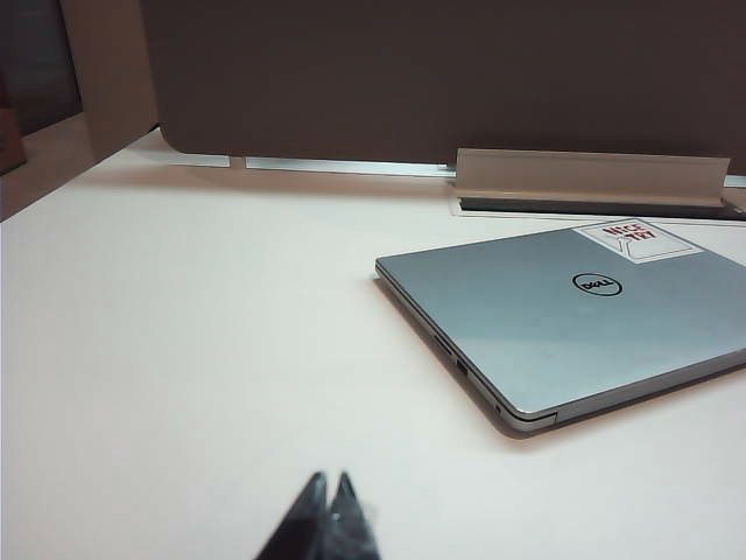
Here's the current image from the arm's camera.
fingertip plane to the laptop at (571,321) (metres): 0.28
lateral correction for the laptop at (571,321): right
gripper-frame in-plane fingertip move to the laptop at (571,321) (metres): 0.15 to the right, then 0.15 down
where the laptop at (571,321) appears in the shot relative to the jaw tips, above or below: above
